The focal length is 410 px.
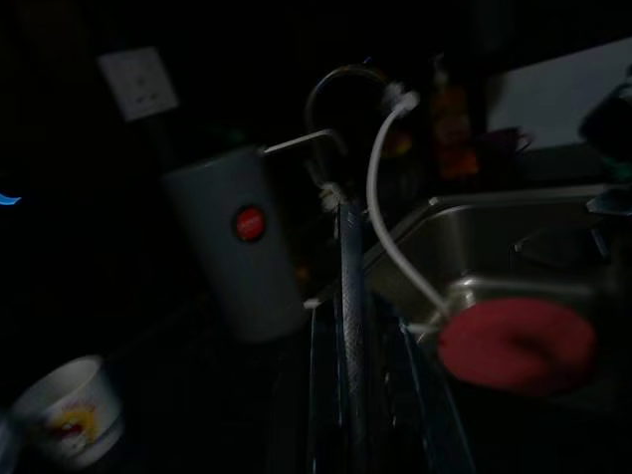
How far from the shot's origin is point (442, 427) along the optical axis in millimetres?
65

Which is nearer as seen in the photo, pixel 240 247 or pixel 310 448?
pixel 310 448

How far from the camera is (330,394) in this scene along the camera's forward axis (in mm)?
73

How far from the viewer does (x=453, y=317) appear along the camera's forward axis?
1.993 ft

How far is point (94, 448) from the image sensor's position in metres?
0.413

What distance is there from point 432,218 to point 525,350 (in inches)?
10.84

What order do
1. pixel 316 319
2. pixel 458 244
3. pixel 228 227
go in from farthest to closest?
pixel 458 244, pixel 228 227, pixel 316 319

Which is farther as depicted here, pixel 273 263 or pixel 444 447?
pixel 273 263

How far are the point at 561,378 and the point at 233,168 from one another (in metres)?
0.444

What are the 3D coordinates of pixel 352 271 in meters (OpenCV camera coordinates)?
(0.009, 0.008, 0.099)

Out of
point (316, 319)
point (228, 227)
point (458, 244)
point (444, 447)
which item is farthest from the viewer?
point (458, 244)

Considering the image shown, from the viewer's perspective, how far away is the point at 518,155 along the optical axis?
2.955ft

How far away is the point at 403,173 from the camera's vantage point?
0.858 m

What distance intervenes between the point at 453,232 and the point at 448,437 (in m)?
0.703

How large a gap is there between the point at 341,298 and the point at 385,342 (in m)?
0.017

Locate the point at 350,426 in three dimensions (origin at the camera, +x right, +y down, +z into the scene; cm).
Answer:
(0.6, 3.2, 6.9)

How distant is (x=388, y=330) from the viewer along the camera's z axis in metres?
0.085

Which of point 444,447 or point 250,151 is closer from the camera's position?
point 444,447

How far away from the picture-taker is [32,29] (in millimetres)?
454

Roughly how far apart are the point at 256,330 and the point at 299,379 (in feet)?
1.542

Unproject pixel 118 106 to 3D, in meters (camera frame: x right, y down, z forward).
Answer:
(-0.252, -0.167, 0.517)

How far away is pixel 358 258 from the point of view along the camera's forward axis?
4.09 inches
